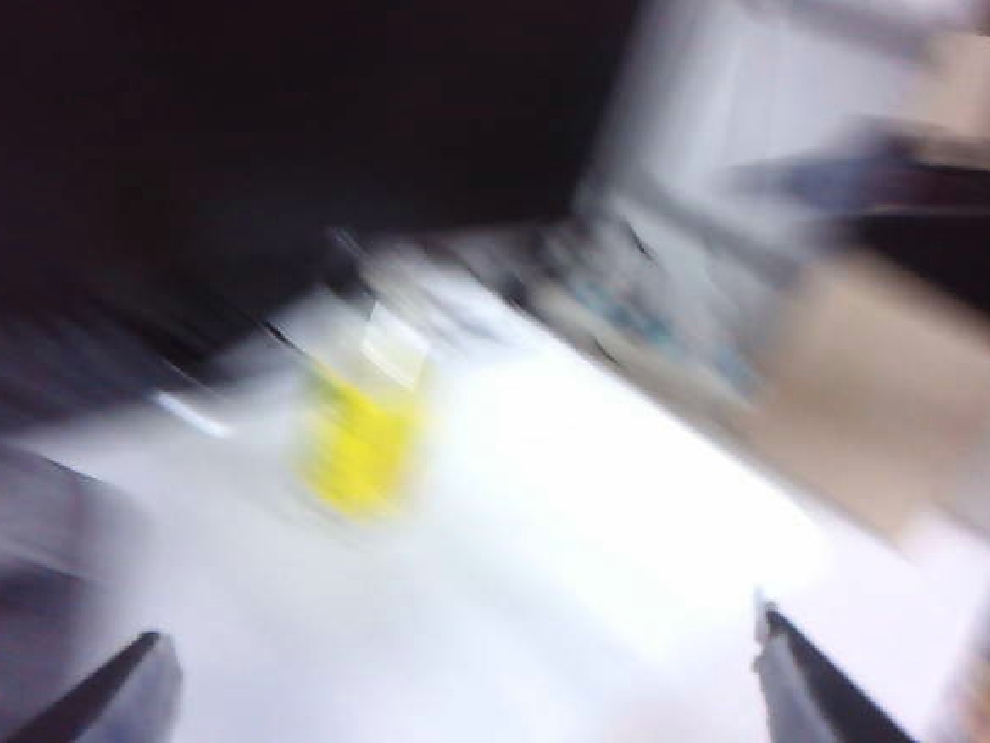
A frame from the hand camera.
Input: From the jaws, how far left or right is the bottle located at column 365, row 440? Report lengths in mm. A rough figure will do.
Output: 84 mm left.
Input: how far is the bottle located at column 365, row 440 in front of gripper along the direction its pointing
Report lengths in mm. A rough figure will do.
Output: 264 mm.
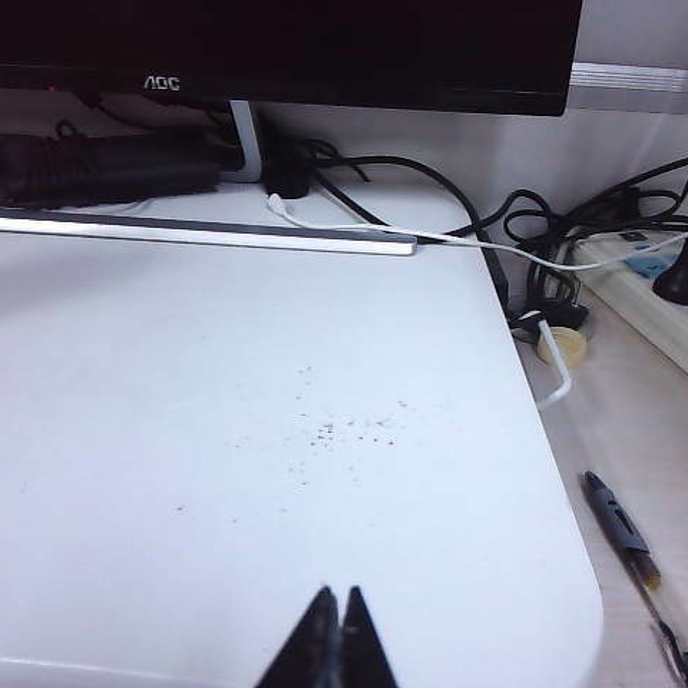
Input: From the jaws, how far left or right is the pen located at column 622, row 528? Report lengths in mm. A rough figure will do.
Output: 107 mm right.
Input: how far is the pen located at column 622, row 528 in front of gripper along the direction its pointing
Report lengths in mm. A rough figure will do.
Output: 155 mm.
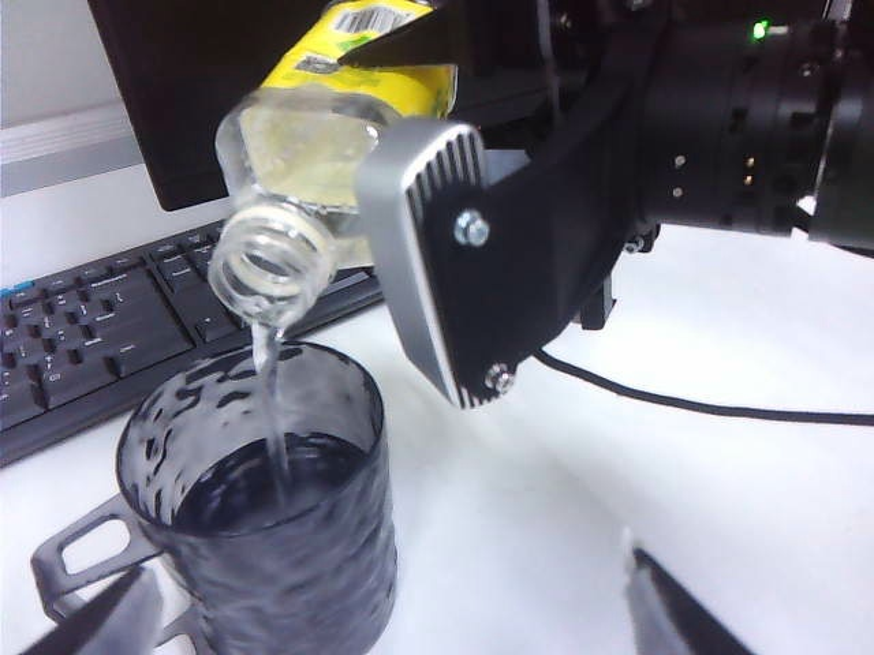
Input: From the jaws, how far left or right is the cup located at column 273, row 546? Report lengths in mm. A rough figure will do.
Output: 37 mm left.
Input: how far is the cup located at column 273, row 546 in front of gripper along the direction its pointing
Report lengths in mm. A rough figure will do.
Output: 50 mm.
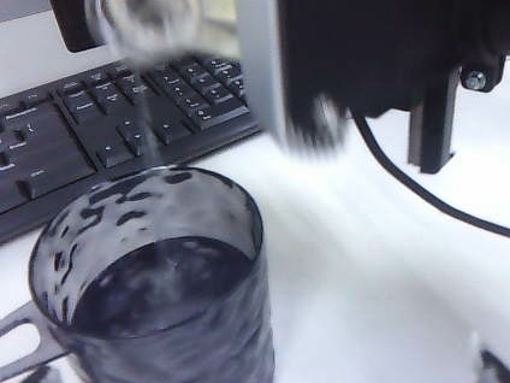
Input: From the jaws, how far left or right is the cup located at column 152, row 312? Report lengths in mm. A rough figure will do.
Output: 63 mm left.
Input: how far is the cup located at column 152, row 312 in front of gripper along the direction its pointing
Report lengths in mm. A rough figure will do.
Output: 108 mm.
